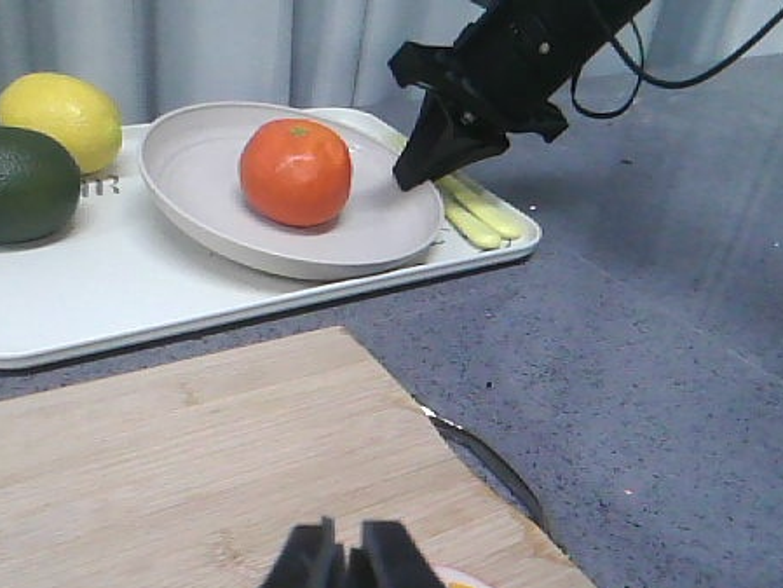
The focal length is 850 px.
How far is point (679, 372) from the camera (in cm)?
47.9
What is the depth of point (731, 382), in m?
0.47
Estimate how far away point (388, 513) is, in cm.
34.6
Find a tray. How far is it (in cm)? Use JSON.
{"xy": [122, 280], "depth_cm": 49.6}
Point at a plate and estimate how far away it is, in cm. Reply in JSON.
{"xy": [386, 227], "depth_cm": 58.3}
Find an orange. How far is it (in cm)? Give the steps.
Pixel: (297, 166)
Endpoints: (239, 172), (351, 172)
Span in the image = 351 - 239 = 112 px
Actual span ~ 7.0 cm
Distance = focal length * actual span / span in the image = 850 * 7.0 / 112 = 53.1 cm
